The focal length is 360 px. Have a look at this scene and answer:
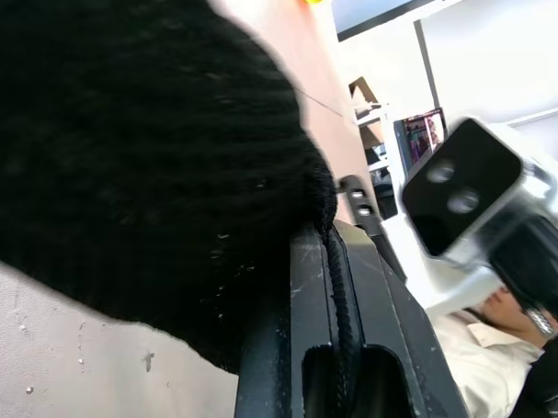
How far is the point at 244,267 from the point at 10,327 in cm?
10.4

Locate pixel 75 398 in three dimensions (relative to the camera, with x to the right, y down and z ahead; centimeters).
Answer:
(-7.8, 7.3, 13.8)

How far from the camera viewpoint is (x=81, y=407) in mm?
139

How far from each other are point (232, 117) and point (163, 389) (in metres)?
0.16

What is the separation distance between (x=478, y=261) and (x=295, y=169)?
0.09 meters

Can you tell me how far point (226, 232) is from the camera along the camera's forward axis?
7.0 centimetres

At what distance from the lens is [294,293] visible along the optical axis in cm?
6.3

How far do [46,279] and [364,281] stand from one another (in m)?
0.06

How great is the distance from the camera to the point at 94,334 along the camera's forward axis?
15.1 centimetres

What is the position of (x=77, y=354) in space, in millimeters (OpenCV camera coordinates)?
(-80, 58, 143)

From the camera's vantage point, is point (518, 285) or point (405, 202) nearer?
point (518, 285)

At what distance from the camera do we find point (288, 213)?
0.08 metres

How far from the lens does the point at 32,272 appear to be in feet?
0.22

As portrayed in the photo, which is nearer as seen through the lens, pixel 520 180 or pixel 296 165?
pixel 296 165

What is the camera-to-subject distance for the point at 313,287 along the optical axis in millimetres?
64

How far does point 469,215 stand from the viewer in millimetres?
124

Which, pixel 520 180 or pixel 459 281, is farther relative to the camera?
pixel 459 281
